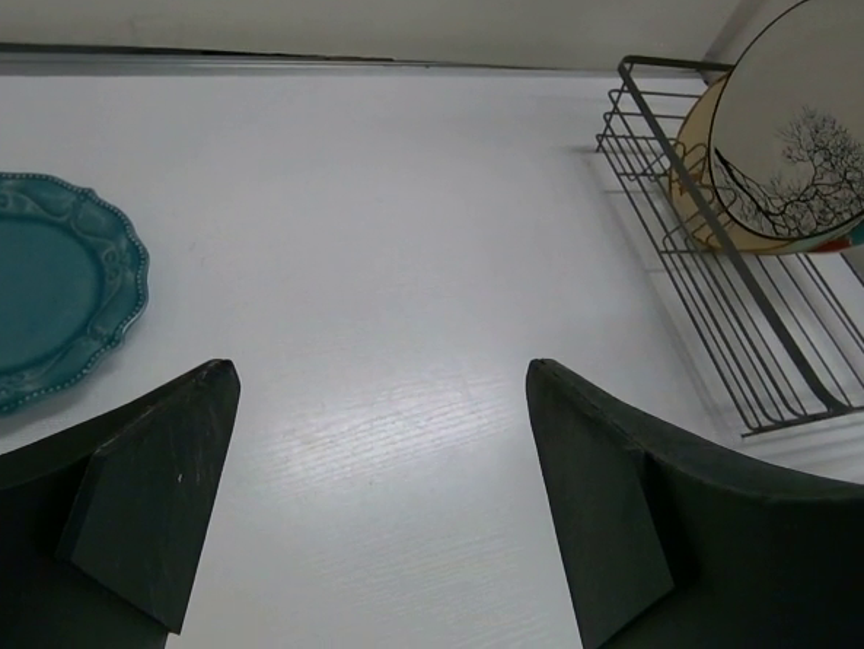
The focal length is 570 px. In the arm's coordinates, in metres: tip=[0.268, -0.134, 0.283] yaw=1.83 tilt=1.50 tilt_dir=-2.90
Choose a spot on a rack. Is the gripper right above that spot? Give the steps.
Rack: at (781, 339)
Going straight down, the gripper lands at: (295, 566)
Gap right in the image ~ 0.365 m
Gap up in the image ~ 0.167 m
Image right, in the arm's axes = (cos(yaw), sin(yaw)) = (cos(1.83), sin(1.83)) = (-0.256, 0.967)
Image up, in the arm's axes = (-sin(yaw), cos(yaw)) = (-0.967, -0.256)
Move = gap right * image right + gap up * image up = 0.365 * (-0.256, 0.967) + 0.167 * (-0.967, -0.256) = (-0.255, 0.310) m
Goal = tip + move = (0.268, -0.134) + (-0.255, 0.310) = (0.013, 0.176) m
Length of the move = sqrt((-0.255)**2 + 0.310**2) = 0.401 m
Lined up (within 0.02 m)? 0.401 >= 0.02, so no
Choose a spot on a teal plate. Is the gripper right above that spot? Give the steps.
Teal plate: at (40, 266)
Going straight down, the gripper lands at: (295, 566)
Gap right in the image ~ -0.213 m
Gap up in the image ~ 0.196 m
Image right, in the arm's axes = (cos(yaw), sin(yaw)) = (cos(1.83), sin(1.83)) = (-0.256, 0.967)
Image up, in the arm's axes = (-sin(yaw), cos(yaw)) = (-0.967, -0.256)
Move = gap right * image right + gap up * image up = -0.213 * (-0.256, 0.967) + 0.196 * (-0.967, -0.256) = (-0.135, -0.256) m
Goal = tip + move = (0.268, -0.134) + (-0.135, -0.256) = (0.133, -0.390) m
Length of the move = sqrt((-0.135)**2 + (-0.256)**2) = 0.289 m
Lined up (within 0.02 m)? 0.289 >= 0.02, so no
